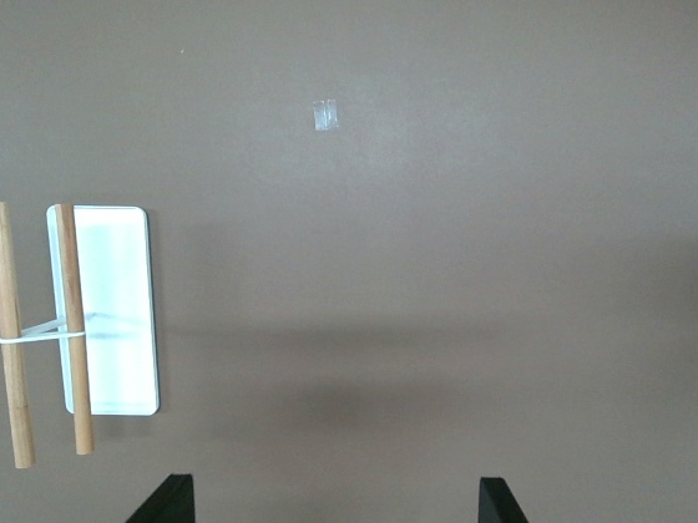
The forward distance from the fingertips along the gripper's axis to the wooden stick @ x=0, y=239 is 0.251 metres.
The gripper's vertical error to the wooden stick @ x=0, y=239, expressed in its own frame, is 0.095 metres up.
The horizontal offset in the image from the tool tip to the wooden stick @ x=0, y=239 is 0.303 metres left.
